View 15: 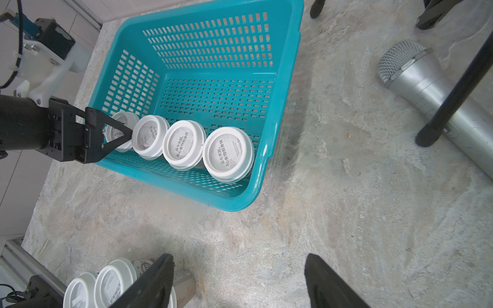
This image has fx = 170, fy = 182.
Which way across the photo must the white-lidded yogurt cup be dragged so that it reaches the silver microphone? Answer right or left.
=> right
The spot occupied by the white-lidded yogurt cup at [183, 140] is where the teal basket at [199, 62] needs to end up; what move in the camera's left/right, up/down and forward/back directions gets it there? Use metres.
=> left: 0.005 m, down: 0.159 m and back: 0.082 m
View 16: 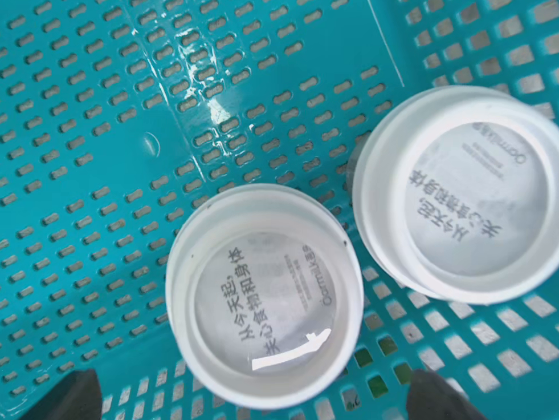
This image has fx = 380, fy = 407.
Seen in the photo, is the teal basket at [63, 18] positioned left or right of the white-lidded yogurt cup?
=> left
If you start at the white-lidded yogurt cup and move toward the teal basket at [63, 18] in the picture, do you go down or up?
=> up
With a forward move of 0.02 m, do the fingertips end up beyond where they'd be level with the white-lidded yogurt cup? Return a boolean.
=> false
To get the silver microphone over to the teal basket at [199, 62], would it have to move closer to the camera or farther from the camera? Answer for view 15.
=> farther
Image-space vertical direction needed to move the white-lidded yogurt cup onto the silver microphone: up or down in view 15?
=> up
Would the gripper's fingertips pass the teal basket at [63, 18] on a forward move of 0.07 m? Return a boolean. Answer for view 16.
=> false
